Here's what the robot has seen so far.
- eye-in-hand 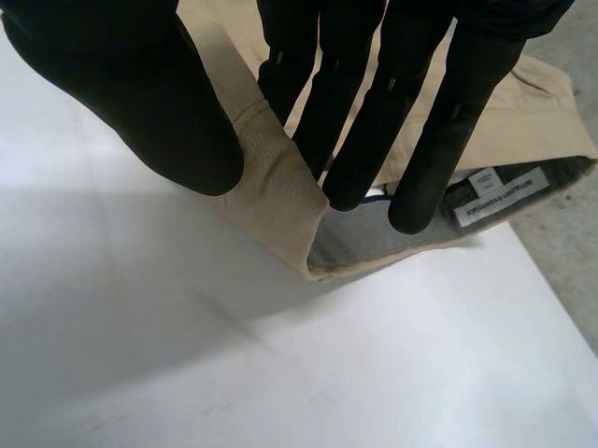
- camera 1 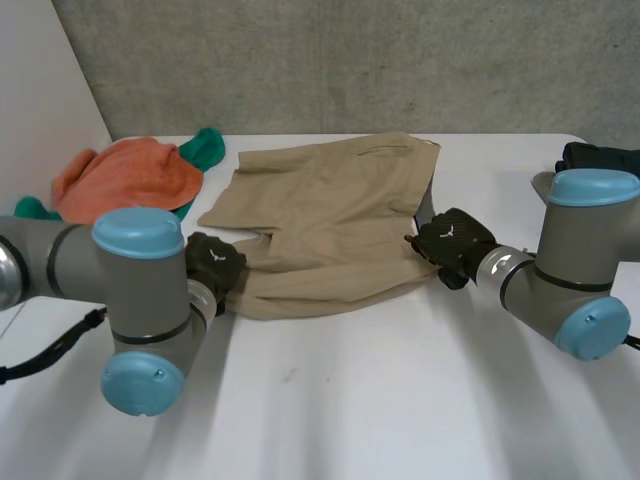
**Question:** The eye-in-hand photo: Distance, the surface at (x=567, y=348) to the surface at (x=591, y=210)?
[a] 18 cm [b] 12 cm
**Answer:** a

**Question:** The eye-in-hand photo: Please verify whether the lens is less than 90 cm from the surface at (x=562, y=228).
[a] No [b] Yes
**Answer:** b

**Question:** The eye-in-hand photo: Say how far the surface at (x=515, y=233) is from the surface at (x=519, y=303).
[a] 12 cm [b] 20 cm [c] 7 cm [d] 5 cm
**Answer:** a

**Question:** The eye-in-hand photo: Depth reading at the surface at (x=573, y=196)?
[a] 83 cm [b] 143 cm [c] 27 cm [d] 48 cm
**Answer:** d

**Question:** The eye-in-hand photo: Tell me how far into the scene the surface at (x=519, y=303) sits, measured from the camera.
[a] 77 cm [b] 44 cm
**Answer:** b

